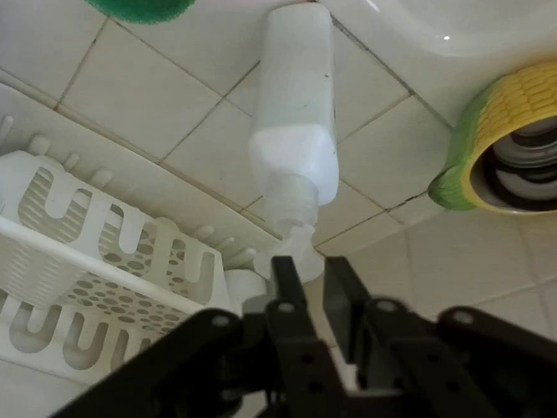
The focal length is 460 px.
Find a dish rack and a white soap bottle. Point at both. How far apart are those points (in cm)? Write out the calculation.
Dish rack: pixel (21, 268), depth ≈ 59.6 cm
White soap bottle: pixel (291, 143), depth ≈ 25.4 cm
Offset across the image ≈ 31.5 cm
Depth offset = 59.6 - 25.4 = 34.2 cm
Straight-line distance = √(offset across the image² + depth offset²) = √(31.5² + 34.2²) = 46.5 cm
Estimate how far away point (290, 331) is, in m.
0.116
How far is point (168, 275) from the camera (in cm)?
50.2
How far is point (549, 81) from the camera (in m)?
0.310
